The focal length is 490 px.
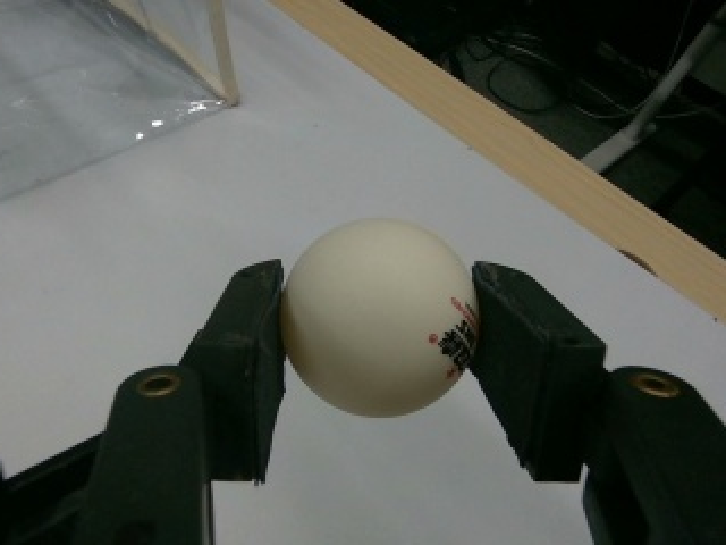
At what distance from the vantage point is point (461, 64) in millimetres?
1641

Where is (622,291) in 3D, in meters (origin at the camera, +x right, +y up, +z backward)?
(0.165, -0.012, -0.321)

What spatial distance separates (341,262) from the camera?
86 millimetres

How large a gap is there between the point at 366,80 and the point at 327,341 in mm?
373

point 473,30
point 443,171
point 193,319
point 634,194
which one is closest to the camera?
point 193,319

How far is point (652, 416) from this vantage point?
6.2 cm

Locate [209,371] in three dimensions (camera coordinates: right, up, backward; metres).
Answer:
(-0.022, -0.014, -0.070)

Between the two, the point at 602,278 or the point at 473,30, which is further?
the point at 473,30

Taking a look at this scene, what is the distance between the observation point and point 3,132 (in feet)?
1.025

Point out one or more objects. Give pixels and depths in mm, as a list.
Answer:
- white ball [380, 314]: 81 mm

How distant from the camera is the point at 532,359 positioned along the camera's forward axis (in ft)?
0.244

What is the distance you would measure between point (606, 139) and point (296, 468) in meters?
1.543

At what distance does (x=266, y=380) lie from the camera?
0.256 ft

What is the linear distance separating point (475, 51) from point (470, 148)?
1.507 metres

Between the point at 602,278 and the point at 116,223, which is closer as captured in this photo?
the point at 116,223

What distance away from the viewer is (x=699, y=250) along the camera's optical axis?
0.392 metres

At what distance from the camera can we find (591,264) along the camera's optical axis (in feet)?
1.086

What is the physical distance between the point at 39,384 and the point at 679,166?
67.66 inches
